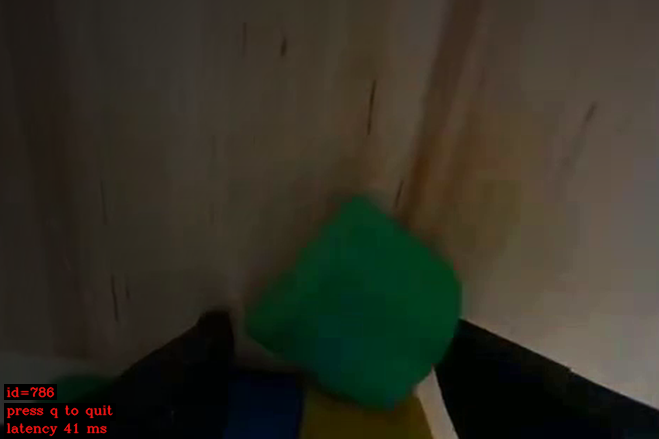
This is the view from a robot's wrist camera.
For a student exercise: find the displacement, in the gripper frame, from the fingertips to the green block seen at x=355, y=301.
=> right 0.0 in, up 0.8 in and back 0.8 in
